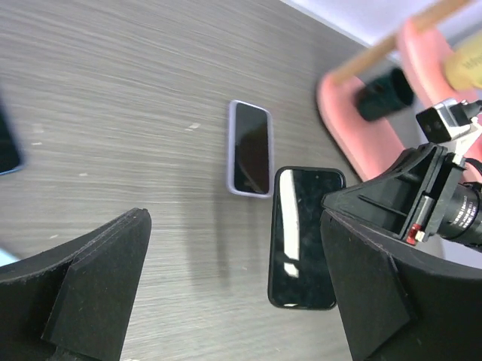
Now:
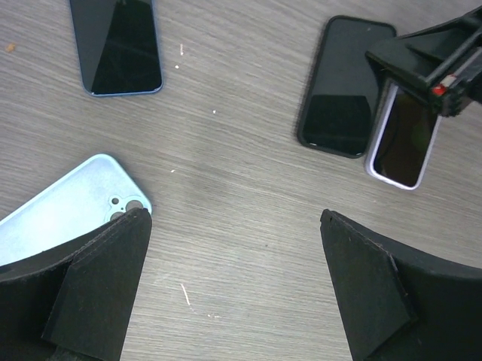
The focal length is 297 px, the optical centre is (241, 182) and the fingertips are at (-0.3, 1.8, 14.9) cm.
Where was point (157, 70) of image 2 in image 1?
[13, 151]
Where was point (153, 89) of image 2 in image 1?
[12, 168]
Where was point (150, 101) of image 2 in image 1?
[16, 179]
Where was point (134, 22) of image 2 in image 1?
out of view
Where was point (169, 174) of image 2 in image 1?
[50, 240]
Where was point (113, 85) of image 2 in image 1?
out of view
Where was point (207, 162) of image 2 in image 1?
[88, 220]
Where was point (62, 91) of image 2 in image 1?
out of view
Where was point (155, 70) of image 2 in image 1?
[11, 151]
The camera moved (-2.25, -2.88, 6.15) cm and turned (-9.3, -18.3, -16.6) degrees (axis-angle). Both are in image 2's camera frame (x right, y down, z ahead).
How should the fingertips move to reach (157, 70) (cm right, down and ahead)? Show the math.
Same point in image 1: (13, 151)
Lens distortion: small
Corrected for the turn = (13, 151) rotated by (9.3, 18.3, 16.6) degrees = (152, 66)
Shift in x = 152 − 157 = -5 px, too small to triangulate
Estimated depth ≈ 27.5 cm
Right of the camera ≈ -7.9 cm
Down from the camera ≈ -10.5 cm
Offset = (right, down, depth) − fingertips = (-7.9, -10.5, 27.5) − (-0.3, 1.8, 14.9) = (-7.6, -12.3, 12.6) cm
Is that point where the fingertips would close? no
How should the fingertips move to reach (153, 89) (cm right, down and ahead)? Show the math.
Same point in image 1: (12, 168)
Lens distortion: small
Corrected for the turn = (12, 168) rotated by (9.3, 18.3, 16.6) degrees = (148, 81)
Shift in y = 81 − 89 = -8 px, too small to triangulate
Estimated depth ≈ 27.5 cm
Right of the camera ≈ -8.3 cm
Down from the camera ≈ -8.6 cm
Offset = (right, down, depth) − fingertips = (-8.3, -8.6, 27.5) − (-0.3, 1.8, 14.9) = (-8.0, -10.4, 12.6) cm
Is that point where the fingertips would close? no
